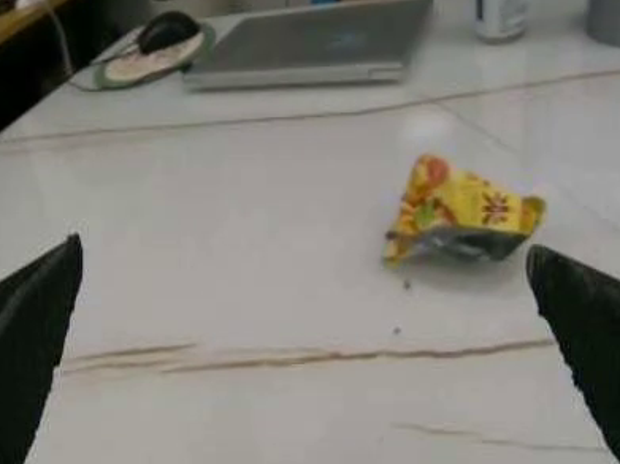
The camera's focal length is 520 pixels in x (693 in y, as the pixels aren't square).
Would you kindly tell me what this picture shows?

It shows a yellow snack-style packet on a white, brown-veined table, seen between two dark gripper fingers, with a laptop and mouse in the background.

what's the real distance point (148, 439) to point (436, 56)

48.2 cm.

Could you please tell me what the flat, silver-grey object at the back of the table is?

A closed laptop

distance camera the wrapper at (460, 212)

38.0 cm.

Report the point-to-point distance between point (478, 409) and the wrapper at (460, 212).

11.8 cm.

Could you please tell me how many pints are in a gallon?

Eight pints

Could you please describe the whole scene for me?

A crumpled yellow packet lies on a glossy white table with brown, marble-like veins, with a couple of tiny dark specks near it. Towards the back are a closed silver laptop, a black mouse on a mat, and parts of a few other items. Two dark gripper fingers reach in from the left and right edges.

